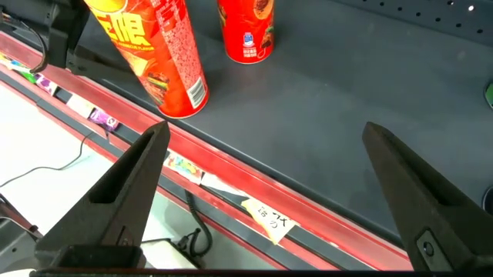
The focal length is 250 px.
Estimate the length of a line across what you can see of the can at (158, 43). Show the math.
Actual size: about 6.3 cm
Opposite edges: (129, 64), (190, 22)
Apparent size = sqrt((190 - 129)^2 + (64 - 22)^2) = 74 px
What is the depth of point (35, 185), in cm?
128.9
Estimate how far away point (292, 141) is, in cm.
27.6
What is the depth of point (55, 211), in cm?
122.7
